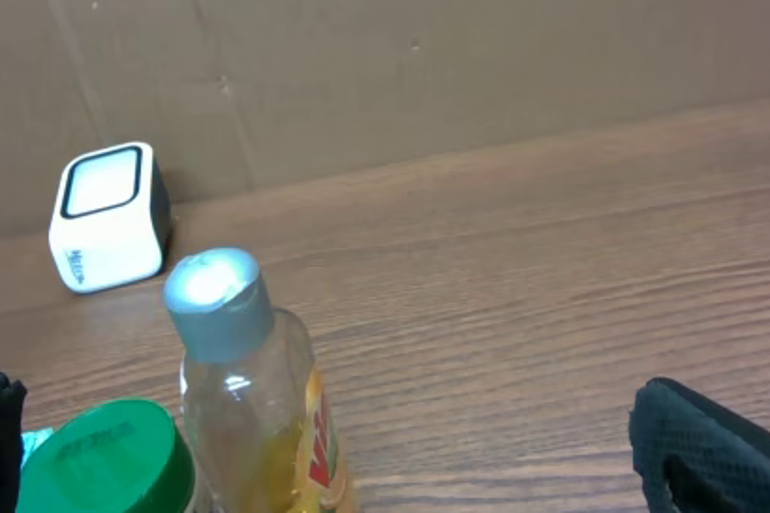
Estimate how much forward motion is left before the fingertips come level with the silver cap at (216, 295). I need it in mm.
80 mm.
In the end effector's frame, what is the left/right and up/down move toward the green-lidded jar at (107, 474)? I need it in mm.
Move 91 mm to the left and 128 mm down.
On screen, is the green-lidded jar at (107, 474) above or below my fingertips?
The green-lidded jar at (107, 474) appears below the fingertips in the camera image.
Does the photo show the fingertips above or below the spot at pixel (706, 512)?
The fingertips appear above the spot at pixel (706, 512) in the photo.
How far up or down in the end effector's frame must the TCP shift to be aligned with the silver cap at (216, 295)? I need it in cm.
The up/down offset of the silver cap at (216, 295) from the tool axis, in the end effector's frame, is 4 cm down.
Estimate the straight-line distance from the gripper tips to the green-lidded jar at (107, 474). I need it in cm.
Around 18 cm to the green-lidded jar at (107, 474).
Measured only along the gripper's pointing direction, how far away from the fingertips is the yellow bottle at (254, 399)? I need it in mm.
75 mm ahead.
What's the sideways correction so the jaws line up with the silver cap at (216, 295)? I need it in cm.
Approximately 4 cm to the left.
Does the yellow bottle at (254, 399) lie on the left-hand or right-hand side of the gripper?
Confirmed: left.
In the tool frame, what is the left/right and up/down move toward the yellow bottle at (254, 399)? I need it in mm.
To line the gripper up with the yellow bottle at (254, 399) in its own frame, it should move 28 mm to the left and 71 mm down.
